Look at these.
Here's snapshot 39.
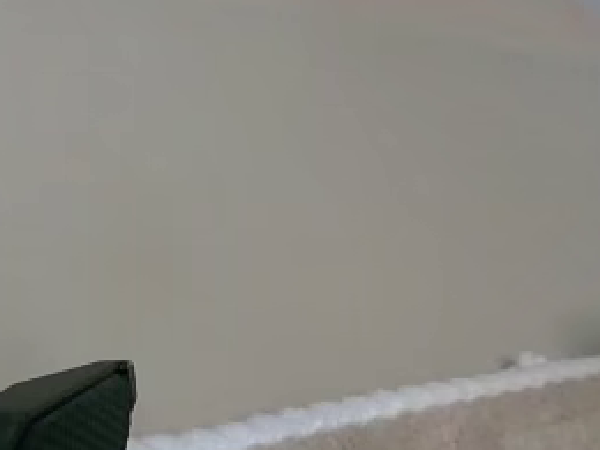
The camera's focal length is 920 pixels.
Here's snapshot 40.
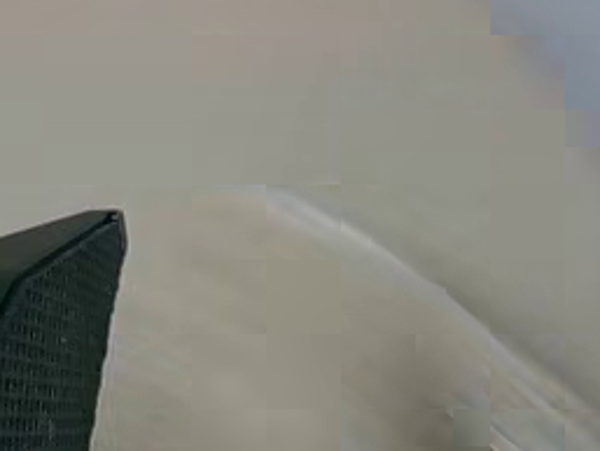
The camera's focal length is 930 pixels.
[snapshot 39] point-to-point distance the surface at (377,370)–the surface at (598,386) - 0.077 m
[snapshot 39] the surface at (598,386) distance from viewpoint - 0.270 m
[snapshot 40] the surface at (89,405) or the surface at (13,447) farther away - the surface at (89,405)
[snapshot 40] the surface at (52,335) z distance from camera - 0.085 m
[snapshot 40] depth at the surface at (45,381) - 0.083 m
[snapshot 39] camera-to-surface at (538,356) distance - 0.279 m
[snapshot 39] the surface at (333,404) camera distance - 0.223 m
